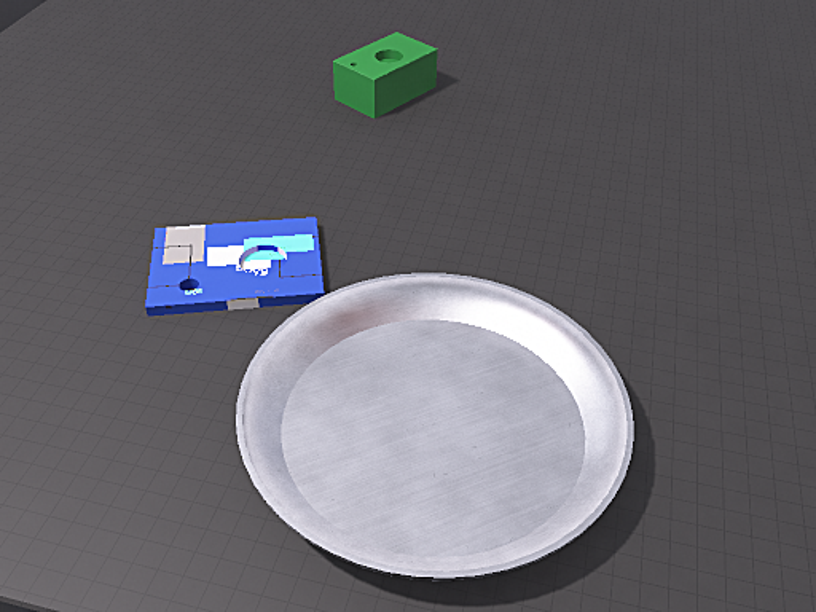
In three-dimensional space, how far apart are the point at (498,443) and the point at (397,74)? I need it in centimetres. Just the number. 44
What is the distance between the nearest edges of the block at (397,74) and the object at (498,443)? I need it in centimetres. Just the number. 27
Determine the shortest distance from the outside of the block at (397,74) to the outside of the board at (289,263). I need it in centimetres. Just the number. 18
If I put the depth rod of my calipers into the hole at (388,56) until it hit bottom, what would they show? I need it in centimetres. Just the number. 1
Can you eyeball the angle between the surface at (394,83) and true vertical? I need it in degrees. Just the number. 0
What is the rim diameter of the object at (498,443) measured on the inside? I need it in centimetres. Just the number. 24
